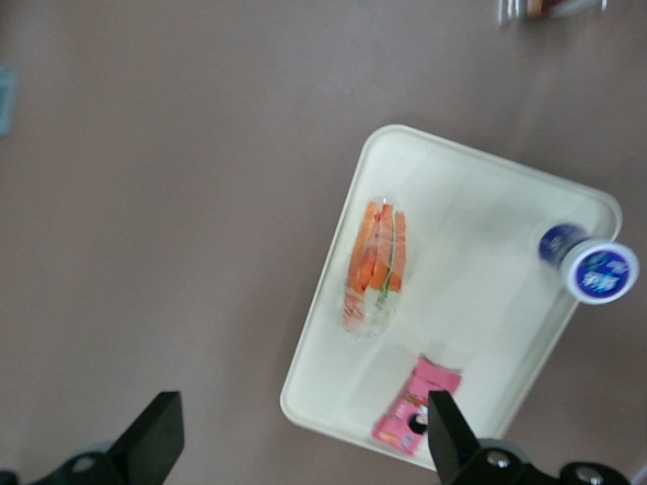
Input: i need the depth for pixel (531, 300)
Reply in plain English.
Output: From the lens, pixel (531, 300) is about 450 millimetres away.
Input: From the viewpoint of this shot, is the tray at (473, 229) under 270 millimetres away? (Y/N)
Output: N.
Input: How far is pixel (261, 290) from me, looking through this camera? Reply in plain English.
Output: Seen from the camera, pixel (261, 290) lies at a depth of 495 millimetres.
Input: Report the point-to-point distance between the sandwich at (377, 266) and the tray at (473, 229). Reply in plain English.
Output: The estimated distance from the tray at (473, 229) to the sandwich at (377, 266) is 127 millimetres.
